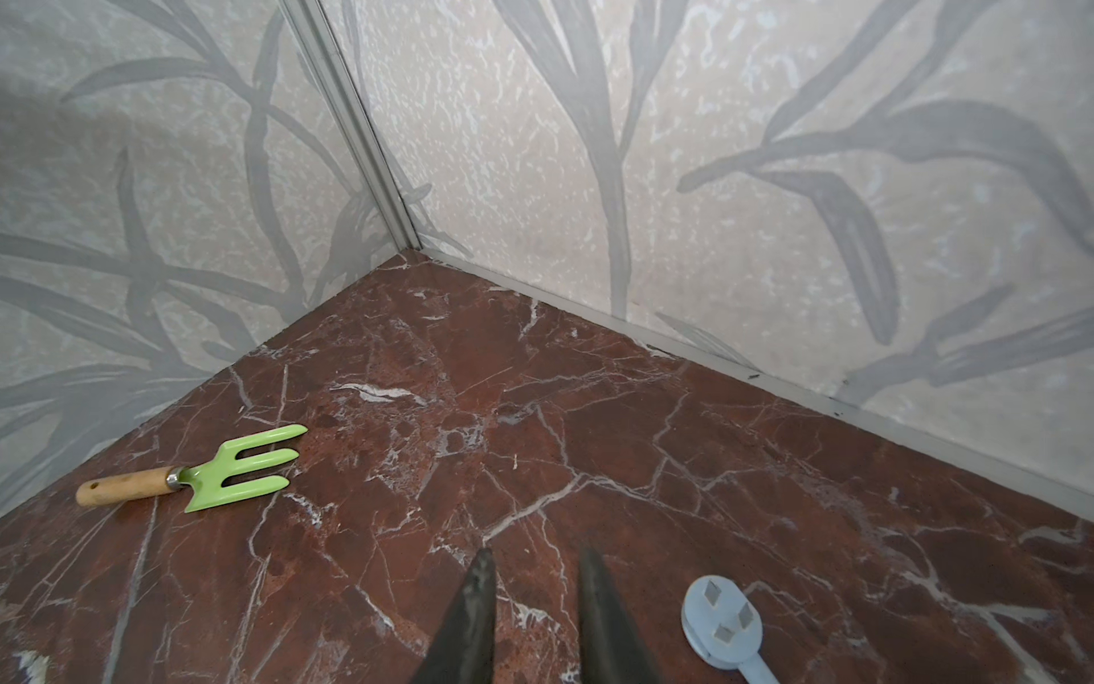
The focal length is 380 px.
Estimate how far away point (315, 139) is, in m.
0.508
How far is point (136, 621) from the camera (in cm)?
27.7
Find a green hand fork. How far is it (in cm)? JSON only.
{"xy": [161, 480], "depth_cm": 34.1}
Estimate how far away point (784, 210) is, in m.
0.256
